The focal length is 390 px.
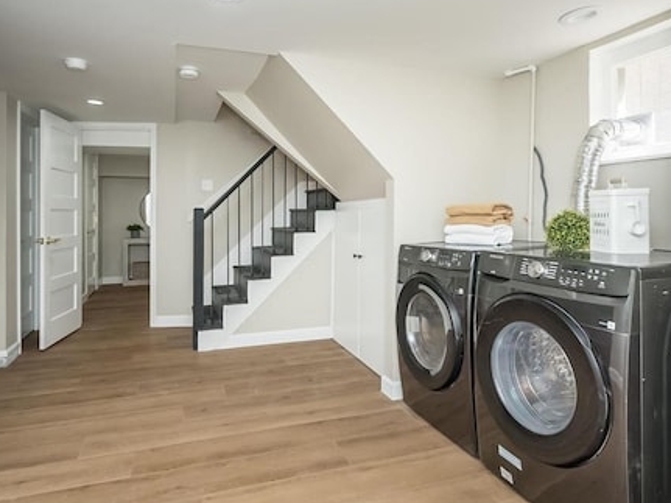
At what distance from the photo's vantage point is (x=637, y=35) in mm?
1995

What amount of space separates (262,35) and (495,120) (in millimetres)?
1639

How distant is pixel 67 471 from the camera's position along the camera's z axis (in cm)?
158

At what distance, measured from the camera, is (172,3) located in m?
1.56

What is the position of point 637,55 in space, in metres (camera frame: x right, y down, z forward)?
(1.45, -0.96, 2.06)

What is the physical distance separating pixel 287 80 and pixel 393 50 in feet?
2.10

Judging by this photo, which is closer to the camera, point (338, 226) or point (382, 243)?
point (382, 243)

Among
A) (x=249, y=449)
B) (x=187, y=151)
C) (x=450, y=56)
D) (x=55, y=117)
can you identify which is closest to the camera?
(x=249, y=449)

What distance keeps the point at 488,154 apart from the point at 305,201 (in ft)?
6.57

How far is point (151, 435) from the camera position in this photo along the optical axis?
190cm

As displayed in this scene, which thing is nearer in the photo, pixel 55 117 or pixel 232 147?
pixel 55 117

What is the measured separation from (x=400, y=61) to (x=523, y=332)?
164cm

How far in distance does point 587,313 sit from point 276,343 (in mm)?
2494

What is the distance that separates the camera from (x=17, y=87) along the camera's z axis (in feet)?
8.12

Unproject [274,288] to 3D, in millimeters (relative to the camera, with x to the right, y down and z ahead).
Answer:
(-547, 318, 3343)

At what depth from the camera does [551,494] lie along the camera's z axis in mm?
1517

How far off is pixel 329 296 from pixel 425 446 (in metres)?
1.74

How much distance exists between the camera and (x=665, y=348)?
1321 mm

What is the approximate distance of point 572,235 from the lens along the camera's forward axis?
5.90ft

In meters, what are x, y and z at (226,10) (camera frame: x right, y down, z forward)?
(-0.49, -1.07, 1.64)

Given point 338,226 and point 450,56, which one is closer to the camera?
point 450,56

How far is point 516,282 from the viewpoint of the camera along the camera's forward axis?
5.30 feet

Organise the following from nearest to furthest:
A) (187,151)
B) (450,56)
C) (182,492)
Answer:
(182,492) → (450,56) → (187,151)
